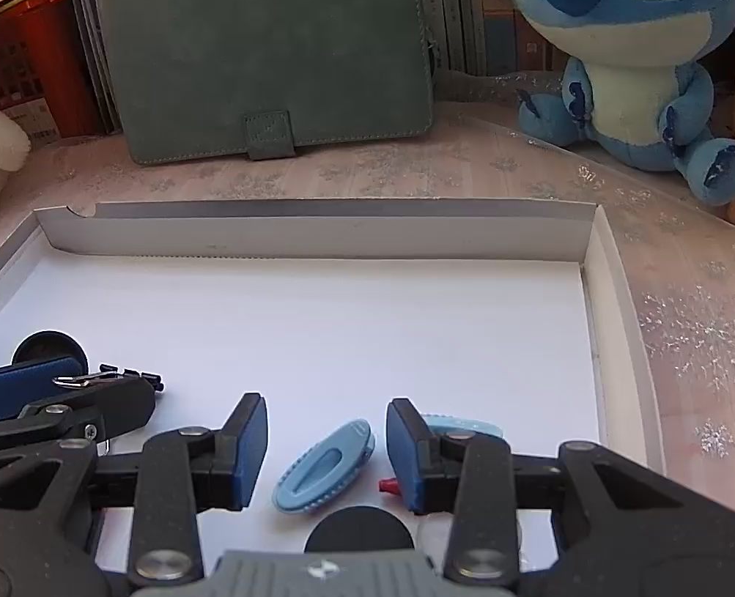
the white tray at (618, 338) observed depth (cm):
17.9
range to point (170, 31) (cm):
30.6
